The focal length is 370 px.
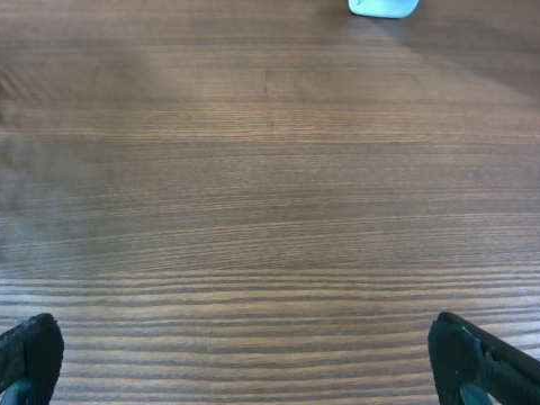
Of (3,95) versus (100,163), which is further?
(3,95)

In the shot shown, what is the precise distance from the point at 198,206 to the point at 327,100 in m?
0.176

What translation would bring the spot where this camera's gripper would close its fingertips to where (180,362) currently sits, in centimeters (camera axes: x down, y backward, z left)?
(6.0, -11.5, 4.6)

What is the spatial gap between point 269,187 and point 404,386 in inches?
6.43

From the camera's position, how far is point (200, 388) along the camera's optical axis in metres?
0.205

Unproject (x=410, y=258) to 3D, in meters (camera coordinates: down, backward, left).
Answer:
(0.041, -0.274, -0.103)

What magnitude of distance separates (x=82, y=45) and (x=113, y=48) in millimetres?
31

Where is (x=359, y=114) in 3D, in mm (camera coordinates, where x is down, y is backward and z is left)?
(-86, -359, -86)

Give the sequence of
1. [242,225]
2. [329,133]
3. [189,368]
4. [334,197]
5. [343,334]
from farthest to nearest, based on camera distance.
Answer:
1. [329,133]
2. [334,197]
3. [242,225]
4. [343,334]
5. [189,368]

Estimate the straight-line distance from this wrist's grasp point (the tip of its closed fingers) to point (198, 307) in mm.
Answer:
144

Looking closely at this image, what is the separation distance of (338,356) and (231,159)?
0.169 meters

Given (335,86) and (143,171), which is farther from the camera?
(335,86)

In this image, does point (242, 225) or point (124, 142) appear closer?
point (242, 225)

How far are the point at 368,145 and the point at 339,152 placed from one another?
0.100 ft

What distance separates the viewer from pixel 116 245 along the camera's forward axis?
0.245m

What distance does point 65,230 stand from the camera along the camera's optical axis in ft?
0.808

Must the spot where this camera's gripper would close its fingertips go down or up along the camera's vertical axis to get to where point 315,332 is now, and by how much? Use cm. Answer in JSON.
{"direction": "down", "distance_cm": 4.8}

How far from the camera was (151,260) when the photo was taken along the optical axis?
0.798 feet

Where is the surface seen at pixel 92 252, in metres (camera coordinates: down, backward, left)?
(0.034, -0.240, 0.120)

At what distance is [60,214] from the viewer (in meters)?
0.252

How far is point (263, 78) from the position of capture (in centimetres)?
37.1

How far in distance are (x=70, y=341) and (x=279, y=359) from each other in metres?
0.125

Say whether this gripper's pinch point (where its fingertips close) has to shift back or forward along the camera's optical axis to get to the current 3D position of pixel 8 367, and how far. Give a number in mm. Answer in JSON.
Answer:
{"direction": "back", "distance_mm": 23}

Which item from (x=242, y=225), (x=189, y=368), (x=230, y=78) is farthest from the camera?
(x=230, y=78)

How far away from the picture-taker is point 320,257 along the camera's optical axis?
0.263 metres

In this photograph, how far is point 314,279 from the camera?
25.3 cm

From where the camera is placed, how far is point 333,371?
221mm
